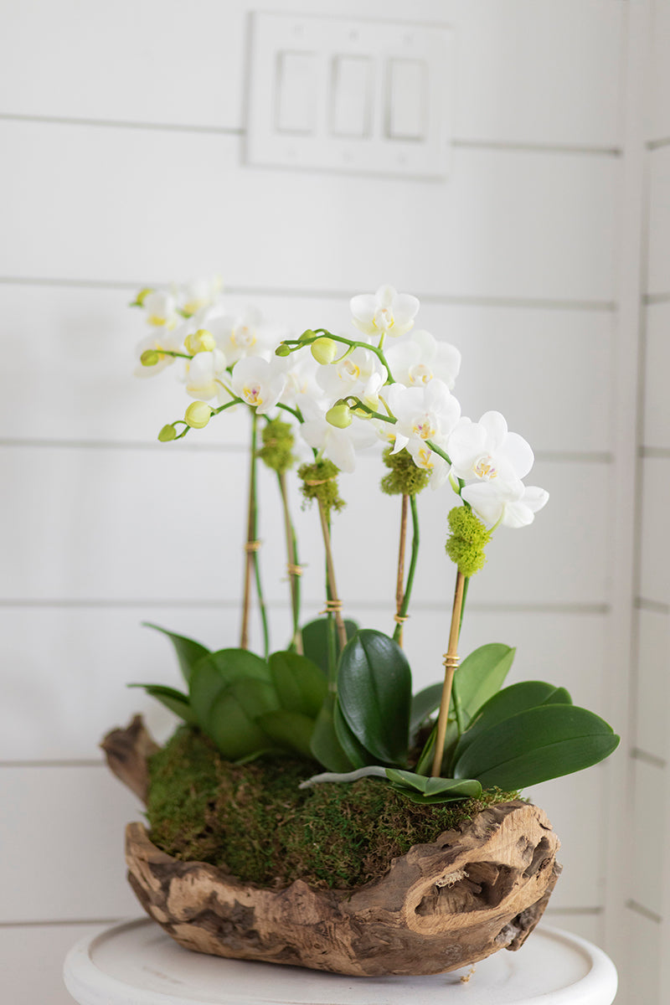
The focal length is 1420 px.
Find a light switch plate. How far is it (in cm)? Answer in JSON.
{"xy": [351, 95], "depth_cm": 112.5}
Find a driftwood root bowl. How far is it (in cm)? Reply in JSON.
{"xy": [368, 918], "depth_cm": 85.4}
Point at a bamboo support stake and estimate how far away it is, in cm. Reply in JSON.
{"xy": [248, 548], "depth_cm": 105.4}
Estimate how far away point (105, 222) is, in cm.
111.4
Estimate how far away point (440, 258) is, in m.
1.151
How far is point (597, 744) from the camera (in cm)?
85.3
